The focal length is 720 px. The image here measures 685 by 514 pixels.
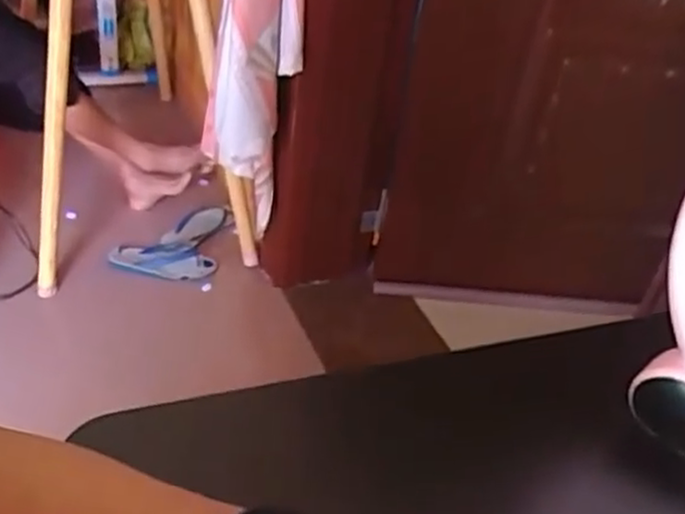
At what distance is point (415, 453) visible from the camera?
441 mm

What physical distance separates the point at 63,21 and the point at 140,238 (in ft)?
2.17

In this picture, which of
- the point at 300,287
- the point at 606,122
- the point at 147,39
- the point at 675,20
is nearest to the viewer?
the point at 675,20

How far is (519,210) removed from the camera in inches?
64.41

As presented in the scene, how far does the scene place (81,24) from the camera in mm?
2345

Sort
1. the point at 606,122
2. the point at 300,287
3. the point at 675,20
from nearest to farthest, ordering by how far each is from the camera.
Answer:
1. the point at 675,20
2. the point at 606,122
3. the point at 300,287

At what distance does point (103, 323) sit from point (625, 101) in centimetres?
117.2

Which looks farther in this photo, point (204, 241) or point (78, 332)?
point (204, 241)

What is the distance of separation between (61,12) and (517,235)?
3.488ft

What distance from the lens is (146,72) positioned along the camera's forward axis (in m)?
2.45

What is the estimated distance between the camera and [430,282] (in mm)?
1773

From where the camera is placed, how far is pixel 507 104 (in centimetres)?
148.9

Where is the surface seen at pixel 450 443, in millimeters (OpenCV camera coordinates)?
(65, 113, 440)

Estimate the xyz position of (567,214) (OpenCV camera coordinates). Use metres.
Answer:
(0.493, -0.094, 1.614)

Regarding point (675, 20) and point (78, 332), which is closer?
point (675, 20)

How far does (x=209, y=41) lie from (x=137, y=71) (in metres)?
1.10

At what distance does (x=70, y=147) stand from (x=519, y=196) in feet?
3.59

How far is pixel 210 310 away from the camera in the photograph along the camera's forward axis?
165.3 cm

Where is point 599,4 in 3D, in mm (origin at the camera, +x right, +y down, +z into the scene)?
(448, -442, 1286)

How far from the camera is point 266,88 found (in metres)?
1.35

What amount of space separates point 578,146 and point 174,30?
1.31 meters

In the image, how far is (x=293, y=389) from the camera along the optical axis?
0.42 m

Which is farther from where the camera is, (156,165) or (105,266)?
(156,165)
